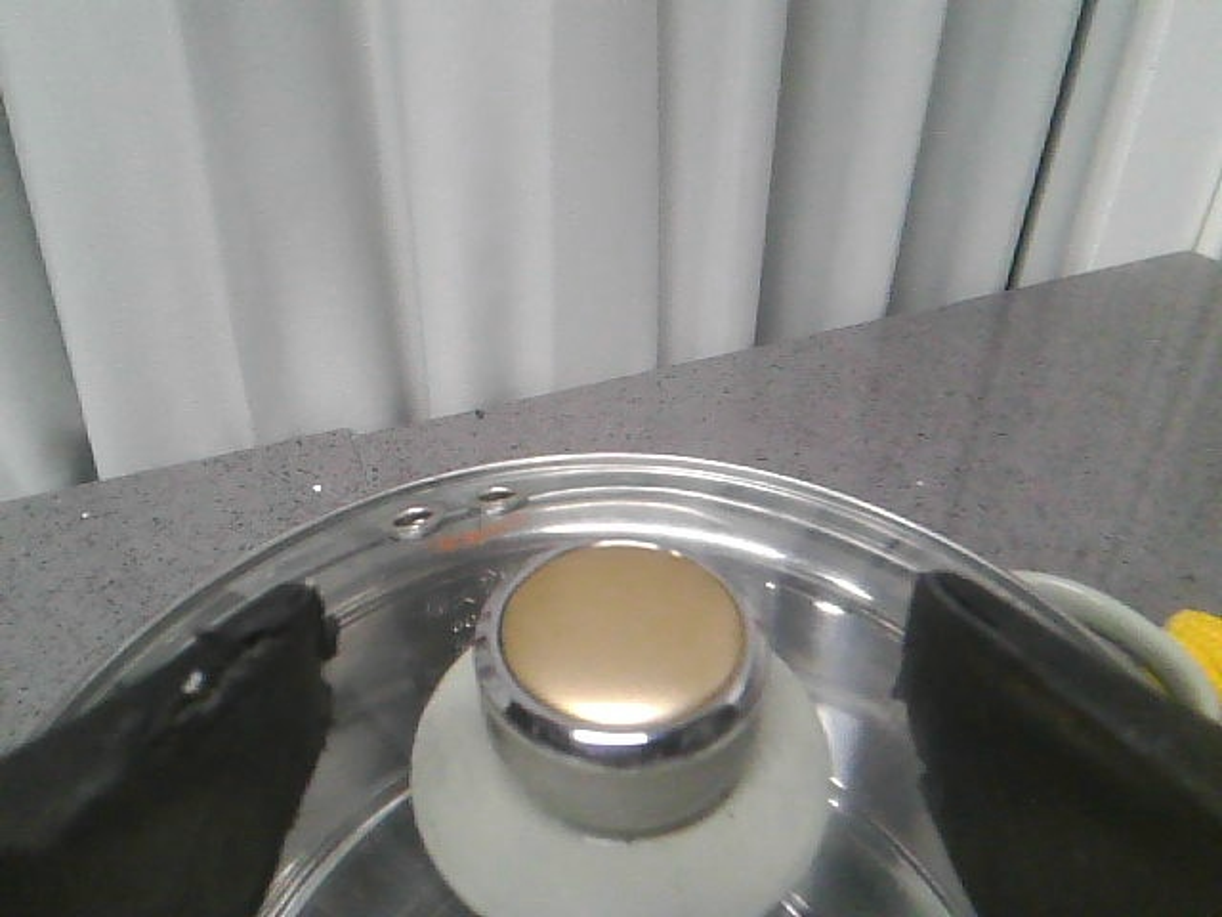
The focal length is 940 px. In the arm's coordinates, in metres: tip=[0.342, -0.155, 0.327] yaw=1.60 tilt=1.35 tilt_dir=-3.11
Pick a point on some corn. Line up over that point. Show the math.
Corn: pixel (1186, 621)
Where the gripper would land: (601, 777)
Error right in the picture ≈ 0.238 m
Error up in the picture ≈ 0.191 m
Picture right, in the arm's axes = (cos(yaw), sin(yaw)) = (cos(1.60), sin(1.60)) = (-0.029, 1.000)
Picture up, in the arm's axes = (-sin(yaw), cos(yaw)) = (-1.000, -0.029)
Move = error right * picture right + error up * picture up = 0.238 * (-0.029, 1.000) + 0.191 * (-1.000, -0.029) = (-0.198, 0.232) m
Goal = tip + move = (0.342, -0.155) + (-0.198, 0.232) = (0.144, 0.077) m
Distance to move = sqrt((-0.198)^2 + 0.232^2) = 0.305 m
Lined up to begin with (within 0.02 m)? 0.305 >= 0.02, so no
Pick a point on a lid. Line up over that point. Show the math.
Lid: pixel (405, 564)
Where the gripper would land: (601, 777)
Error right in the picture ≈ -0.051 m
Error up in the picture ≈ 0.114 m
Picture right, in the arm's axes = (cos(yaw), sin(yaw)) = (cos(1.60), sin(1.60)) = (-0.029, 1.000)
Picture up, in the arm's axes = (-sin(yaw), cos(yaw)) = (-1.000, -0.029)
Move = error right * picture right + error up * picture up = -0.051 * (-0.029, 1.000) + 0.114 * (-1.000, -0.029) = (-0.113, -0.054) m
Goal = tip + move = (0.342, -0.155) + (-0.113, -0.054) = (0.229, -0.209) m
Distance to move = sqrt((-0.113)^2 + (-0.054)^2) = 0.125 m
Lined up to begin with (within 0.02 m)? 0.125 >= 0.02, so no
